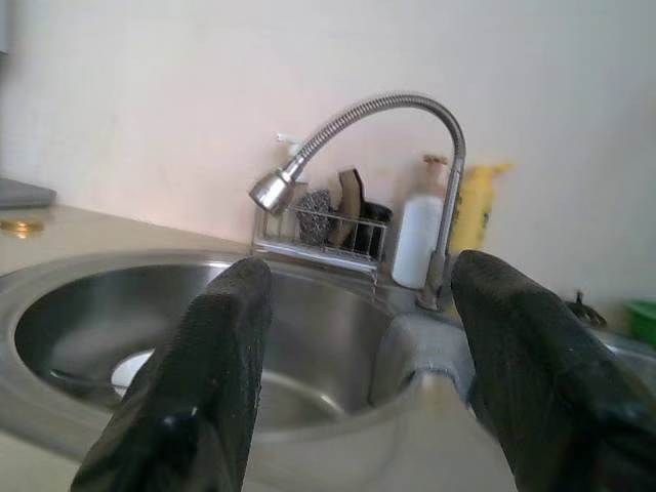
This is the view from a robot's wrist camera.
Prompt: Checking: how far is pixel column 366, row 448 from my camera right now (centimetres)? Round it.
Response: Around 25 centimetres

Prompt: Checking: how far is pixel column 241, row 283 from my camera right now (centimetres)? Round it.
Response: Around 8 centimetres

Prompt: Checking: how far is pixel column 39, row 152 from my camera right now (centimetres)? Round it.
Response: Around 80 centimetres

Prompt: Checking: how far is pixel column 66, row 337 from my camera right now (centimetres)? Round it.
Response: Around 42 centimetres

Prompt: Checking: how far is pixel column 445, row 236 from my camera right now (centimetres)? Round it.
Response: Around 53 centimetres

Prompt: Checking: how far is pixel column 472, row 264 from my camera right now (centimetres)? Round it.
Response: Around 10 centimetres

